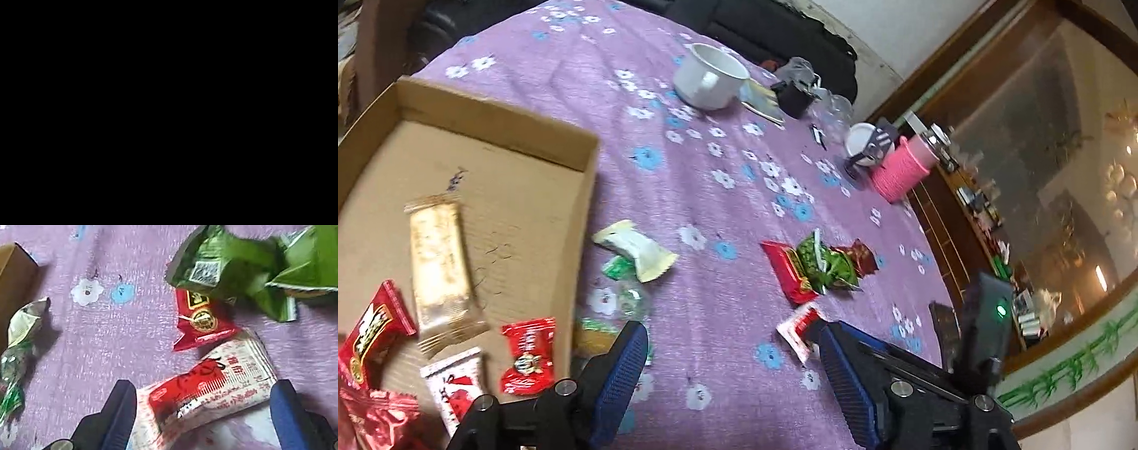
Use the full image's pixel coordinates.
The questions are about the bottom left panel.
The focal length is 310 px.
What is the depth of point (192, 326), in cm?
14.6
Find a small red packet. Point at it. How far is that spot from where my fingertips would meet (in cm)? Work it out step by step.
Where the fingertips would meet: pixel (206, 390), depth ≈ 12.9 cm
Small red packet: pixel (201, 321), depth ≈ 14.5 cm
Forward = object depth − fingertip depth = 14.5 − 12.9 = 1.6 cm
Right of the fingertips ≈ -0.3 cm
Down from the fingertips ≈ -2.9 cm
Total distance = √(forward² + right² + down²) = √(1.6² + (-0.3)² + (-2.9)²) = 3.3 cm
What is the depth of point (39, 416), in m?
0.173
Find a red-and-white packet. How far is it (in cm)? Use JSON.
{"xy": [205, 394], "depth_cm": 12.5}
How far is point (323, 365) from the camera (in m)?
0.128
